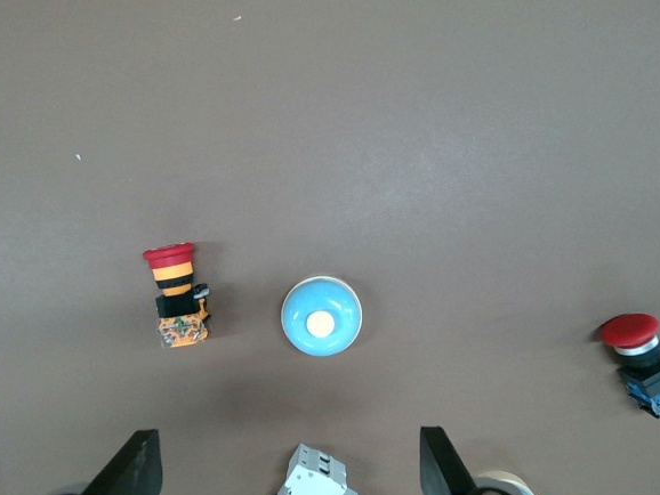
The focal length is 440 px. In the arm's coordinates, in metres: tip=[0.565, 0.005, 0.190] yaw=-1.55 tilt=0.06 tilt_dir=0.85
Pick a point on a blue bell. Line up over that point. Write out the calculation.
Blue bell: pixel (321, 315)
Spot straight below the gripper: (312, 341)
Error right in the picture ≈ 0.007 m
Error up in the picture ≈ 0.020 m
Picture right, in the arm's axes = (cos(yaw), sin(yaw)) = (cos(-1.55), sin(-1.55)) = (0.021, -1.000)
Picture up, in the arm's axes = (-sin(yaw), cos(yaw)) = (1.000, 0.021)
Move = error right * picture right + error up * picture up = 0.007 * (0.021, -1.000) + 0.020 * (1.000, 0.021) = (0.020, -0.007) m
Goal = tip + move = (0.565, 0.005) + (0.020, -0.007) = (0.585, -0.002) m
Length of the move = sqrt(0.020^2 + (-0.007)^2) = 0.021 m
Already lined up (within 0.02 m)? 0.021 >= 0.02, so no
